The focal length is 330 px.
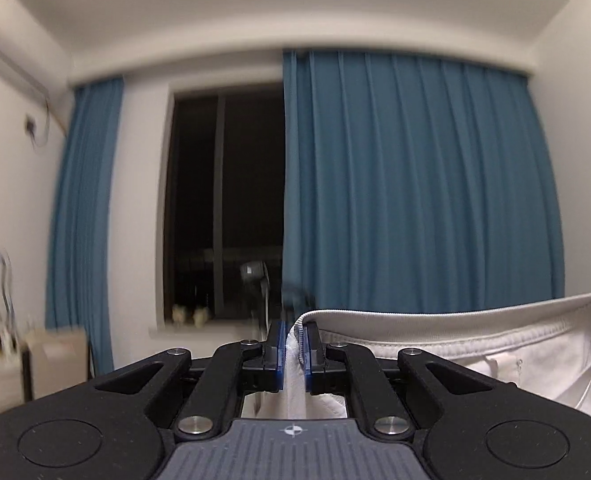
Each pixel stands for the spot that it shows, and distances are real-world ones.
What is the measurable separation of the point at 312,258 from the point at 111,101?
1525 mm

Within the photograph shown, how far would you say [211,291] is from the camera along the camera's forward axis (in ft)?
5.668

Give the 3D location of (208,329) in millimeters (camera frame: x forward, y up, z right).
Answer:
(1608, -453, -441)

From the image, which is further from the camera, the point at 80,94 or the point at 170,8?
the point at 80,94

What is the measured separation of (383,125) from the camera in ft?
5.308

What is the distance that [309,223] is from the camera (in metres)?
1.566

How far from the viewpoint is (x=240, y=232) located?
173.8cm

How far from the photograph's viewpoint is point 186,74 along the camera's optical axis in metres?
1.789

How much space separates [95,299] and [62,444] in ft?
5.977

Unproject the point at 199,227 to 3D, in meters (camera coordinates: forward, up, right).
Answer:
(1.775, 0.070, -0.525)

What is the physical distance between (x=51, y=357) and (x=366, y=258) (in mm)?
1386

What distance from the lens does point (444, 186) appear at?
5.111 feet

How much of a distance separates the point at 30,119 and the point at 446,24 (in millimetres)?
2450

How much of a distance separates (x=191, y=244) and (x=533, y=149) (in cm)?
209.9

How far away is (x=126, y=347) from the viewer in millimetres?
1582

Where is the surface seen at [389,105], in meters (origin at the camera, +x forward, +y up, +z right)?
(1.629, 0.720, 0.499)

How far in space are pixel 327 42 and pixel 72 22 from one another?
4.886 ft

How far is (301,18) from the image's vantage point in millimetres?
1576

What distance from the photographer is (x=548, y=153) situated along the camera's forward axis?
1.577 m
